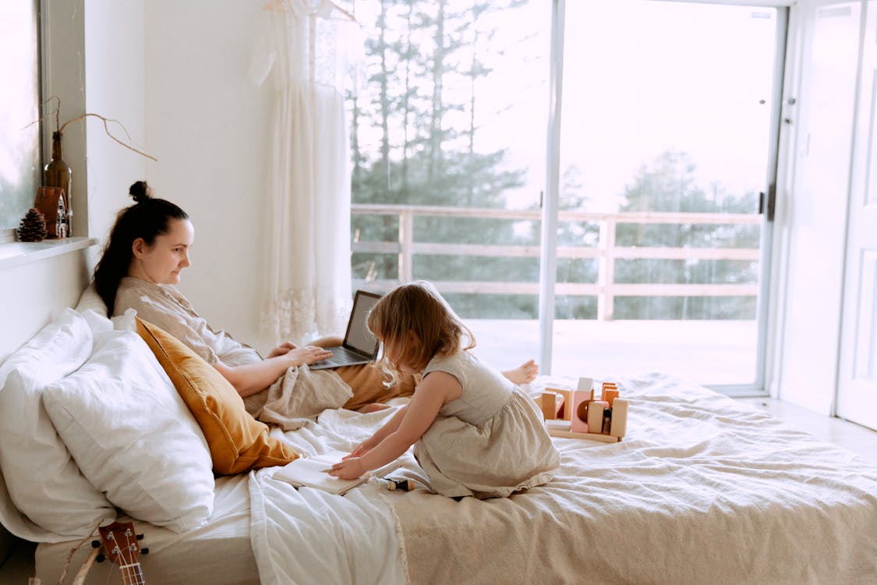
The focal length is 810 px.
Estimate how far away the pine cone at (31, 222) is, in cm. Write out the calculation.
Edges: (32, 207), (32, 242)
Physical size ~ 8.8 cm
Size in pixels = 242 - 207 = 35 px
Depth = focal length * physical size / size in pixels = 810 * 8.8 / 35 = 203.7 cm
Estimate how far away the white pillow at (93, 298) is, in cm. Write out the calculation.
Edges: (90, 282), (105, 317)
Physical size ~ 10.9 cm
Size in pixels = sqrt((105 - 90)**2 + (317 - 282)**2) = 38 px
Depth = focal length * physical size / size in pixels = 810 * 10.9 / 38 = 232.3 cm
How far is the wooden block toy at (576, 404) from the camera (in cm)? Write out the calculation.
Edges: (583, 391), (579, 433)
Physical size ~ 12.1 cm
Size in pixels = sqrt((583 - 579)**2 + (433 - 391)**2) = 42 px
Depth = focal length * physical size / size in pixels = 810 * 12.1 / 42 = 233.4 cm
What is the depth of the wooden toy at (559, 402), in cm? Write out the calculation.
Edges: (539, 401), (571, 401)
Physical size ~ 9.8 cm
Size in pixels = 571 - 539 = 32 px
Depth = focal length * physical size / size in pixels = 810 * 9.8 / 32 = 248.1 cm
